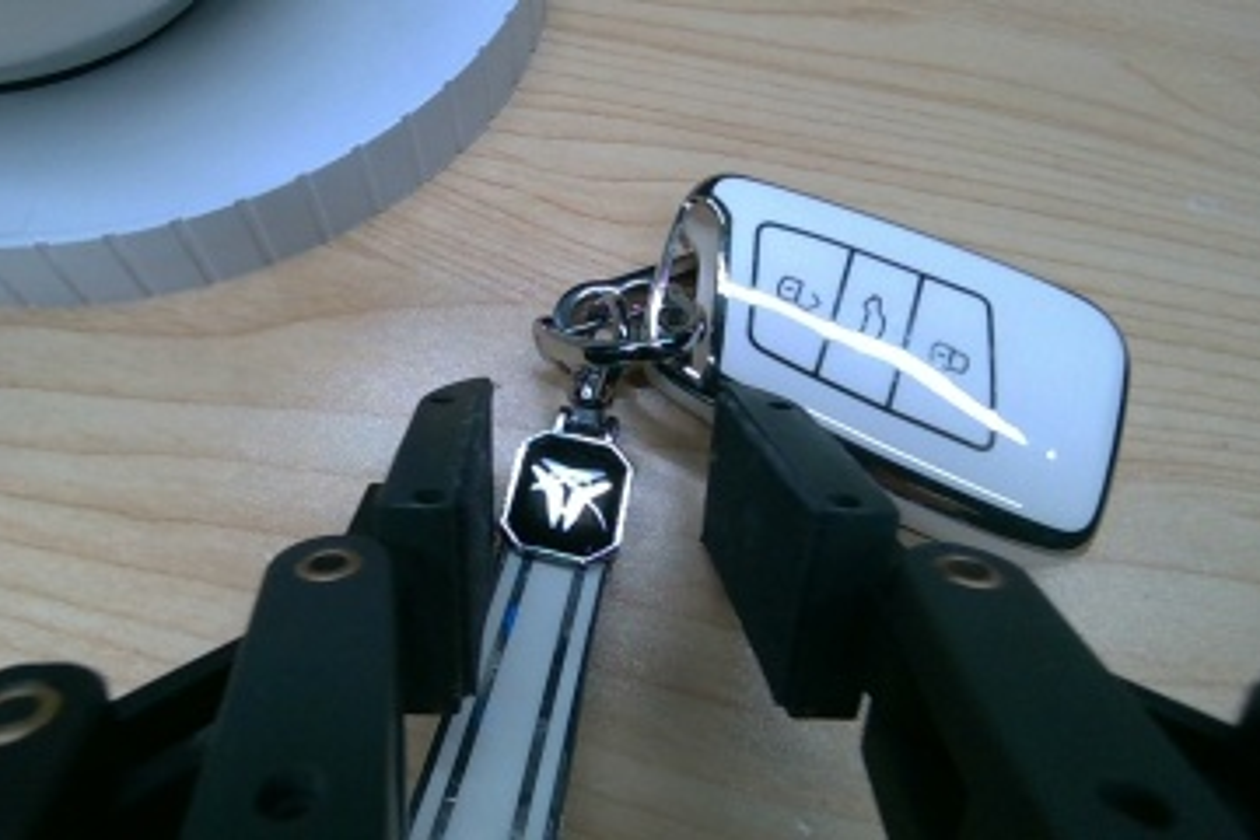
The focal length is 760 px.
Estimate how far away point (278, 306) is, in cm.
12.6
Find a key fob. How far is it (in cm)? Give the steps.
Location: (946, 358)
Endpoints: (655, 286), (1115, 453)
Size in the image = sqrt((1115 - 655)^2 + (453 - 286)^2) = 489 px
Physical size ≈ 6.8 cm
Depth = focal length * physical size / size in the image = 760 * 6.8 / 489 = 10.6 cm
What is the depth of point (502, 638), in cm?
8.7
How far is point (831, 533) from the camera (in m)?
0.07
